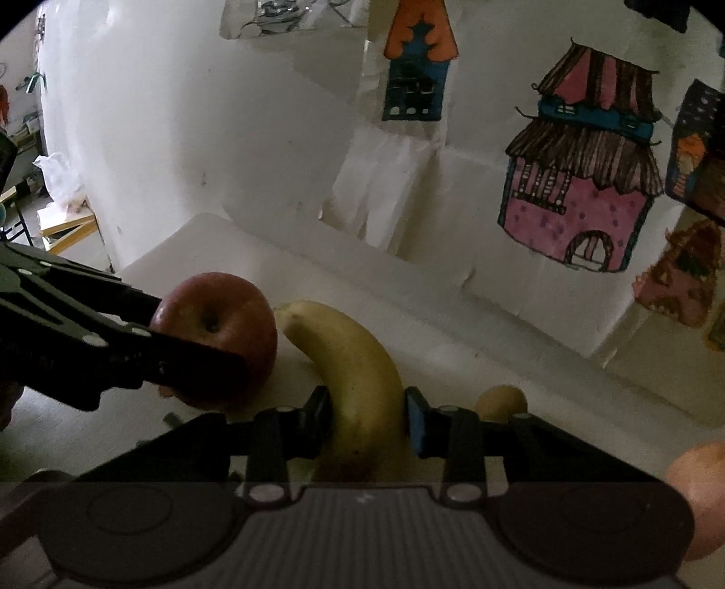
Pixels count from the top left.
### Depth reading at the apple @ column 217, row 312? [millimeters]
The camera is 142 millimeters from the apple @ column 217, row 312.

### Compute the depth of the small brownish fruit @ column 500, row 401 in camera coordinates. [millimeters]
Around 156 millimeters.

### How far back from the lens is the yellow banana @ column 353, row 362? [millimeters]
142 millimeters, roughly.

### what depth is the surface at column 615, row 408 at
[millimeters]
Roughly 162 millimeters from the viewpoint.

### Determine whether the surface at column 257, row 405 is positioned at a distance of less than 300 millimeters from the camera. Return a boolean.
True

### The yellow banana @ column 353, row 362 from the surface at column 631, row 440, distance? [millimeters]
I'd say 186 millimeters.

